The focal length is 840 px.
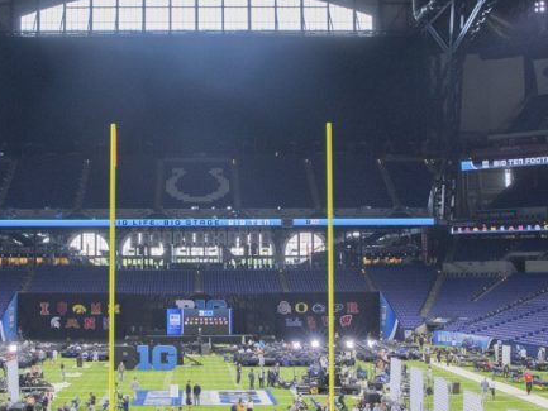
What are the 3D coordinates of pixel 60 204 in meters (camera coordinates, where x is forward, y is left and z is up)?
(65.90, 17.18, 0.11)

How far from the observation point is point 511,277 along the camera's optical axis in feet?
215

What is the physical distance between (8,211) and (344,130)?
28975mm

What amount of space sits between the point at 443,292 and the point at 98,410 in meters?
38.7

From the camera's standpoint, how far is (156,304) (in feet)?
203

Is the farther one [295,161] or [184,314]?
[295,161]

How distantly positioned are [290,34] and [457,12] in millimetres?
14655

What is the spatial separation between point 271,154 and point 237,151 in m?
3.05

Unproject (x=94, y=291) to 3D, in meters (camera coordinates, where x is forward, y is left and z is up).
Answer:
(62.45, 13.63, -6.47)

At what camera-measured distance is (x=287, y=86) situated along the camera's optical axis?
71.6 meters

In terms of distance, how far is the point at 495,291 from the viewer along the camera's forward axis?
63845 millimetres

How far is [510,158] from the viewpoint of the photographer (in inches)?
2494

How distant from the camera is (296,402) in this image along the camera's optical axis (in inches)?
1163

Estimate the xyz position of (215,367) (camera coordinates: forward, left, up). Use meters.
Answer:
(49.58, 3.53, -9.52)

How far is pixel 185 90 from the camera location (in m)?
71.4

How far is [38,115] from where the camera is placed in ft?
229

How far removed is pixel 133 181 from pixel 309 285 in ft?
54.7

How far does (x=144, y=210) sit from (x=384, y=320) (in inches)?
779

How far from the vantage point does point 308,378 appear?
38.9m
